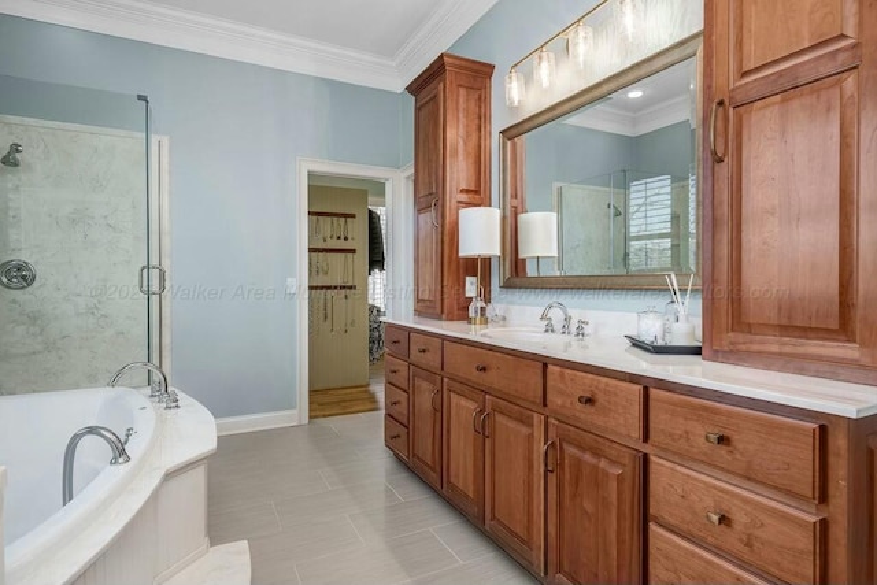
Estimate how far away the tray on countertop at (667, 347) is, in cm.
145.2
